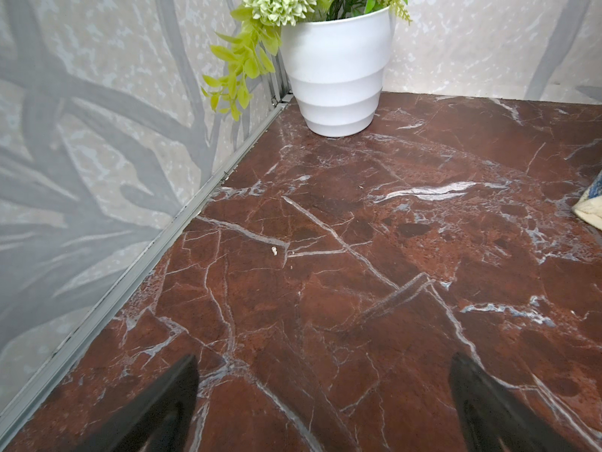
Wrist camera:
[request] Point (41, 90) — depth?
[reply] approximately 8.5 in
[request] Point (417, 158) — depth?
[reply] approximately 10.4 in
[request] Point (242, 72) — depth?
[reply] approximately 8.4 in
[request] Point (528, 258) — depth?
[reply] approximately 6.9 in
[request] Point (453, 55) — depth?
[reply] approximately 12.9 in
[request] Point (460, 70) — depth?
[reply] approximately 13.2 in
